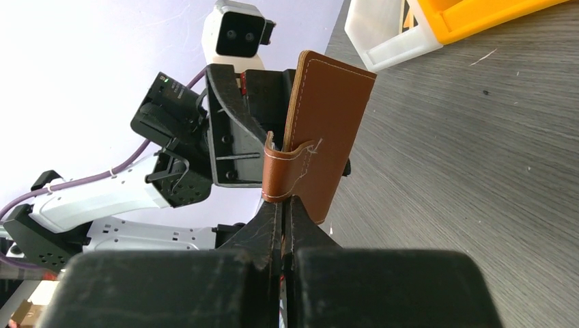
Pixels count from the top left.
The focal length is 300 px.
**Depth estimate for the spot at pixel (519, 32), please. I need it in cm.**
24 cm

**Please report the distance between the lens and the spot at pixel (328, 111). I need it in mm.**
136 mm

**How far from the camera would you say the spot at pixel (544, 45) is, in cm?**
22 cm

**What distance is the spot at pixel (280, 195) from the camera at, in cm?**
13 cm

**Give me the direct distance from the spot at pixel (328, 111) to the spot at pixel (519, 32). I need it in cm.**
21 cm

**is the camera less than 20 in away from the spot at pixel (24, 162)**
no

